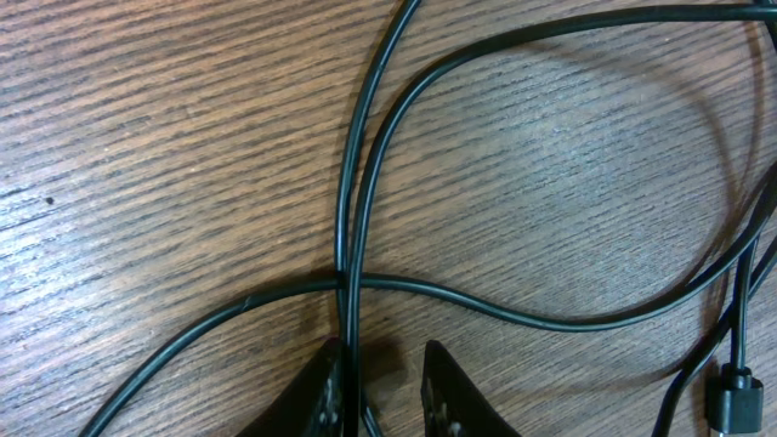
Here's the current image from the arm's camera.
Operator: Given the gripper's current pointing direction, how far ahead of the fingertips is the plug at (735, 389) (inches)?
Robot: Around 0.8 in forward.
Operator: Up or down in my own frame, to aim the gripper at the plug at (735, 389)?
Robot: You'd move down.
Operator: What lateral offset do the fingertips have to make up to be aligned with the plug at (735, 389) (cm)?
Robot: 11.5 cm right, roughly.
